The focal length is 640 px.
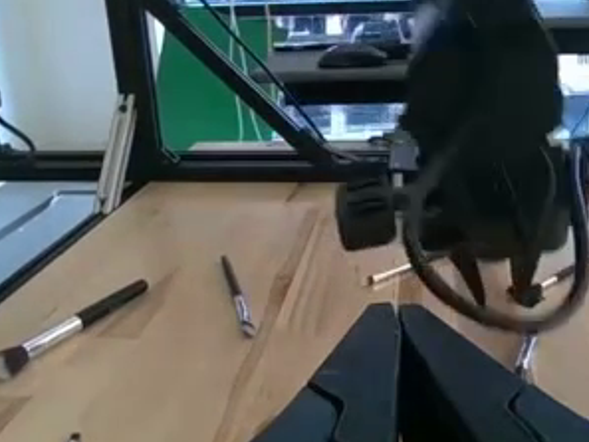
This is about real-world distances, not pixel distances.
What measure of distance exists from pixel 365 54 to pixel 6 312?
0.755m

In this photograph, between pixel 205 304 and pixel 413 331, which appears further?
pixel 205 304

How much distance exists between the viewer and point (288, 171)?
775 mm

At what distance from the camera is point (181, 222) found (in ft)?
2.195

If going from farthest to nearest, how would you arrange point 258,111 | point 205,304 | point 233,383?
point 258,111
point 205,304
point 233,383

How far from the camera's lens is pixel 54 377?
0.427 meters

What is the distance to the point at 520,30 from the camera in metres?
0.240

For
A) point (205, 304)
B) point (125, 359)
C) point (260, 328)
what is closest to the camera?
point (125, 359)

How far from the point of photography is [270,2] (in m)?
3.541

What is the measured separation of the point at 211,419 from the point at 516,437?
33.5 cm

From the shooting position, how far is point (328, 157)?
2.490 ft

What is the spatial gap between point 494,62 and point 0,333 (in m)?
0.404

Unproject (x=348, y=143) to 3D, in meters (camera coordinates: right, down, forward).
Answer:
(0.074, -0.105, 0.870)

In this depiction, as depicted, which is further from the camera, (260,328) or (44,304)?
(44,304)

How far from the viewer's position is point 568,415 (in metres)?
0.067

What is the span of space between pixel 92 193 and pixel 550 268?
0.514 m

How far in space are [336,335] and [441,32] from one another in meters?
0.258

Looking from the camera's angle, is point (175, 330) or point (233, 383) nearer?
point (233, 383)

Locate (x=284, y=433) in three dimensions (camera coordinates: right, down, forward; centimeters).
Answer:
(-0.1, 2.1, 6.4)

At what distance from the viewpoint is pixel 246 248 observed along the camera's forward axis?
0.600 meters

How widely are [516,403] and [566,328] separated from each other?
16.06 inches

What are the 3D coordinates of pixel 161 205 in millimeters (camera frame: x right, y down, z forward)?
(-145, -18, 724)

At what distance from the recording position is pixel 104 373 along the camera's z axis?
0.427 m
